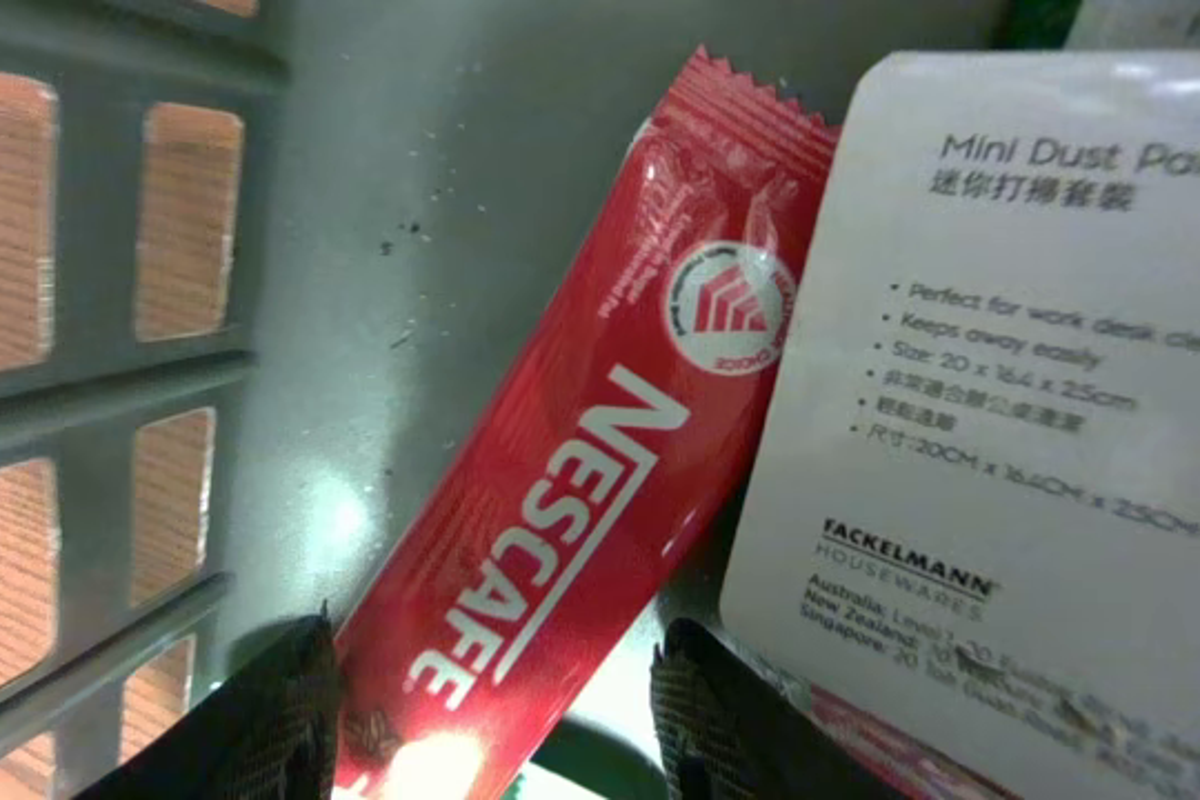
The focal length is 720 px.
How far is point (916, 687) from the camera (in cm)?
6.7
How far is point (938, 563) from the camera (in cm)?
6.5
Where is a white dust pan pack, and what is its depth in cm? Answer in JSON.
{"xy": [981, 334], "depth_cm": 6.2}
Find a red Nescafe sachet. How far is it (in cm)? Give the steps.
Location: (603, 423)
Edge pixels: (489, 403), (704, 532)
Apparent size = √((704 − 489)² + (532 − 403)²) = 251 px
True size ≈ 2.8 cm
Depth = focal length × true size / apparent size = 720 × 2.8 / 251 = 8.0 cm
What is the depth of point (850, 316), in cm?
6.8
